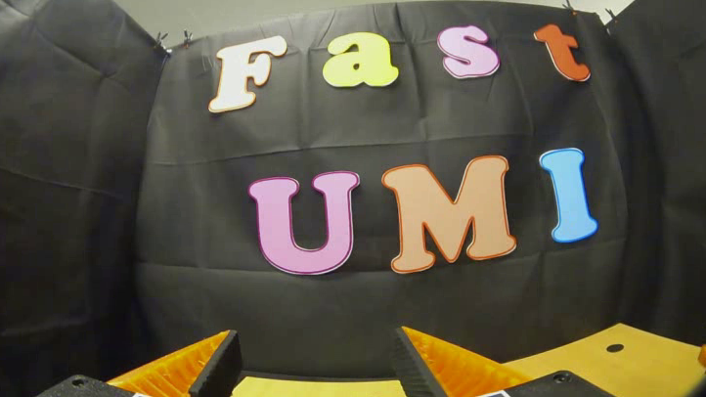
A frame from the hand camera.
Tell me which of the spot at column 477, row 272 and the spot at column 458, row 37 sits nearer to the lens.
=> the spot at column 477, row 272
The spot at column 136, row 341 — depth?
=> about 70 centimetres
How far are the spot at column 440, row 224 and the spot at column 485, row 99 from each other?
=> about 43 centimetres
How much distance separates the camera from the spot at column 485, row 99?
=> about 79 centimetres
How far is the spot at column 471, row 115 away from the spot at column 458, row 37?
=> about 34 centimetres
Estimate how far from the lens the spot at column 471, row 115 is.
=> about 79 centimetres
